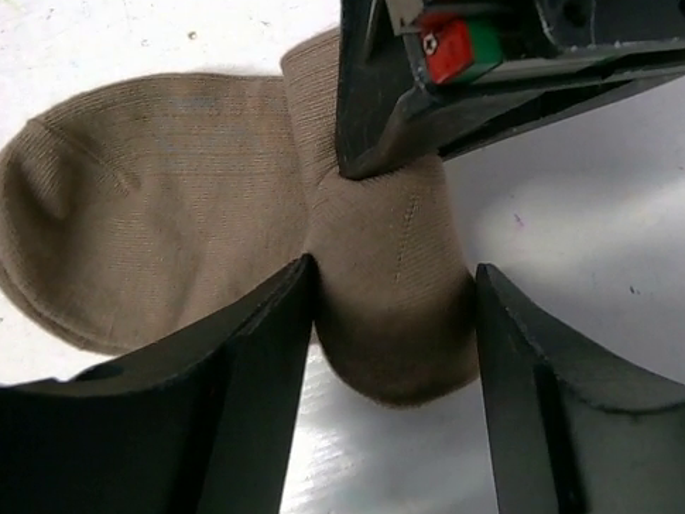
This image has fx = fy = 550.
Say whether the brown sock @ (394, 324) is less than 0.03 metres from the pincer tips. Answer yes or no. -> Yes.
